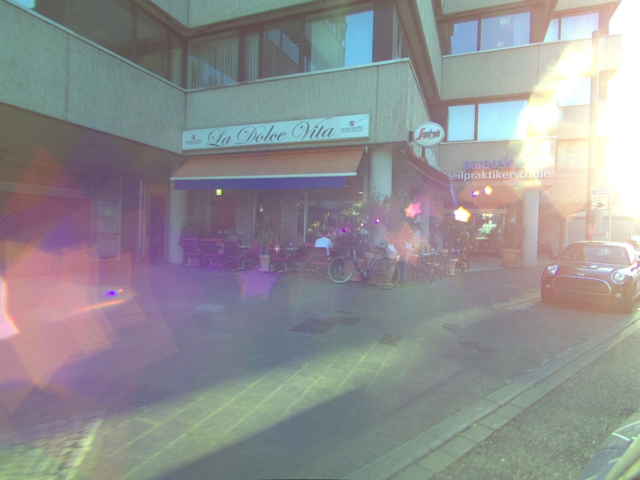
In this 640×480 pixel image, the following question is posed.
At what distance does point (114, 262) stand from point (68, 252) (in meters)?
1.45

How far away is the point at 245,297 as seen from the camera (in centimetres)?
750

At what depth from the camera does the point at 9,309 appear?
5.69m

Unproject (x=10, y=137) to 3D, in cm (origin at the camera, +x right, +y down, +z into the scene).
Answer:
(-779, -248, 967)

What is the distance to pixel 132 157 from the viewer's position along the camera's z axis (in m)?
12.5

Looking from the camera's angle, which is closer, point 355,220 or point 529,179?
point 355,220

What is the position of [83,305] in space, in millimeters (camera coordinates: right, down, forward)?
(-3772, 1004, 6180)

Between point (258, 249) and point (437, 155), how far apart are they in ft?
26.4

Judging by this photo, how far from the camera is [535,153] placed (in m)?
17.4

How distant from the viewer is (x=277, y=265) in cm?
1137

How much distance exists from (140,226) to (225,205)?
5828mm

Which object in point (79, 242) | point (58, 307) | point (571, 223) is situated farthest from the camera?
point (571, 223)

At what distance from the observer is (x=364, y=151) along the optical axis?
1159 centimetres

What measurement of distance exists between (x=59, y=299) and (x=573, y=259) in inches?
422

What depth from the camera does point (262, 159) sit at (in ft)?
37.4

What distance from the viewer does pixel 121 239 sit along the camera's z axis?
549 inches

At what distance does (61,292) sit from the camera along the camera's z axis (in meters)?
7.02

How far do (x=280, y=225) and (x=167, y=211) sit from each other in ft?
15.6

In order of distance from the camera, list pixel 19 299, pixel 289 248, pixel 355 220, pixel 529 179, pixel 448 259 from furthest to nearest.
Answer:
pixel 529 179, pixel 448 259, pixel 289 248, pixel 355 220, pixel 19 299

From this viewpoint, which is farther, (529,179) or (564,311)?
(529,179)

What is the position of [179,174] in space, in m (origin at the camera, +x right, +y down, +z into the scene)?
(-4.26, -1.90, 11.83)

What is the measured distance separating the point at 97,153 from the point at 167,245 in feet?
12.6

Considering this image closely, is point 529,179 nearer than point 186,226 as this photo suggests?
No
